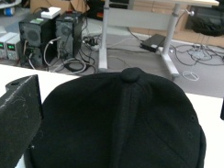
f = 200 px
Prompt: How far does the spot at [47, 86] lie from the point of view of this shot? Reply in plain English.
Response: Somewhere near 0.339 m.

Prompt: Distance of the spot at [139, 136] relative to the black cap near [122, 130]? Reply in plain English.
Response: approx 0.030 m

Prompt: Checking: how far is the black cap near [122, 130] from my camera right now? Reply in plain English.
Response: The black cap near [122, 130] sits about 0.156 m away.

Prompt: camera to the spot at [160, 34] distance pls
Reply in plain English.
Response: It's roughly 2.310 m from the lens.

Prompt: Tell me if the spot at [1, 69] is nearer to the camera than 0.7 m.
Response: Yep.

